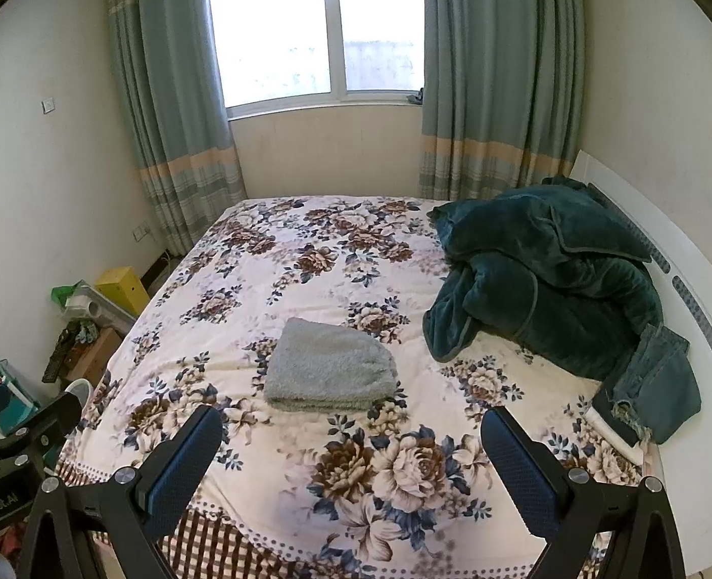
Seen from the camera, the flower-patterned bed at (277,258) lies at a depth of 47.6 inches.
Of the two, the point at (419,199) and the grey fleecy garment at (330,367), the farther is the point at (419,199).
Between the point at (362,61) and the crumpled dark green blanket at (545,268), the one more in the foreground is the crumpled dark green blanket at (545,268).
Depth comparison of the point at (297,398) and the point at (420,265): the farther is the point at (420,265).
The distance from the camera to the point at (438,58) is 45.4 inches.
